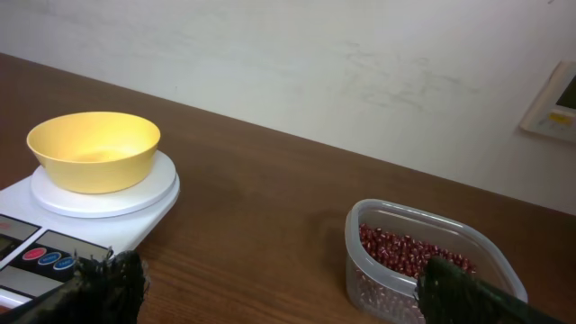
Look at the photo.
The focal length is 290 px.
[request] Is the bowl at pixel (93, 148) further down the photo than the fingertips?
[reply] nope
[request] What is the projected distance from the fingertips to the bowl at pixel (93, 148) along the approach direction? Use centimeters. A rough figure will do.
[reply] about 25 centimeters
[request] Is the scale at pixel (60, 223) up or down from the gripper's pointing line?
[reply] down
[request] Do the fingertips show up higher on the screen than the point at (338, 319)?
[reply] yep
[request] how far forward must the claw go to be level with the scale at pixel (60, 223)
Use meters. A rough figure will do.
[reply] about 0.15 meters
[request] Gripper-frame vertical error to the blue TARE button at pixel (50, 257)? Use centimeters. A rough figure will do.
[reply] down: 11 centimeters
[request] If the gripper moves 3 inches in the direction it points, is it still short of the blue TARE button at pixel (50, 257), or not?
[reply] yep
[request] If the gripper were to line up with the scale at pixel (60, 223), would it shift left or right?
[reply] left
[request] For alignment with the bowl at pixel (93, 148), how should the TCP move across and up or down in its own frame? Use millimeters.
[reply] left: 235 millimeters, down: 59 millimeters
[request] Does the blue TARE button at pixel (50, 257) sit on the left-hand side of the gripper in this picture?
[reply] yep
